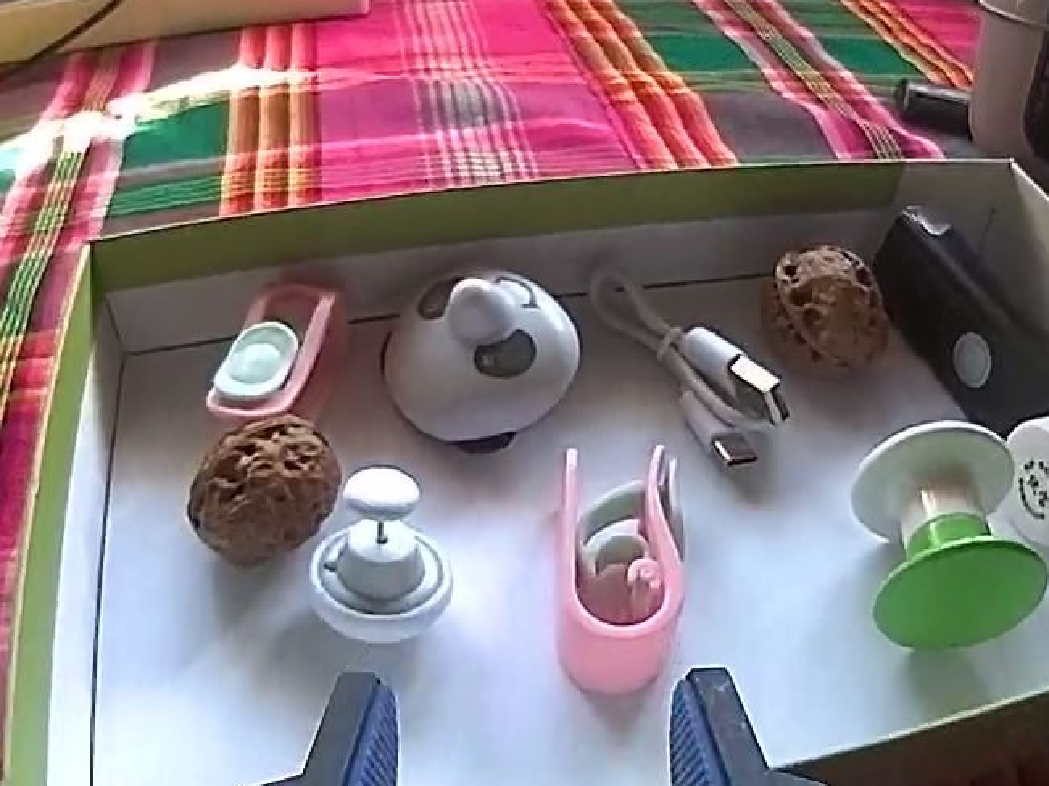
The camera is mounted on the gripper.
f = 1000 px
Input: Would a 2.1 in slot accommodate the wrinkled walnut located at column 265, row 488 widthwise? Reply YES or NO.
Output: YES
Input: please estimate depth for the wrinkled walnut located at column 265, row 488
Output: roughly 6.8 in
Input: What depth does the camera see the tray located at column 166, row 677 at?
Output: roughly 6.7 in
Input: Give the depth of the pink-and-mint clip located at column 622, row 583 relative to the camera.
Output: roughly 6.8 in
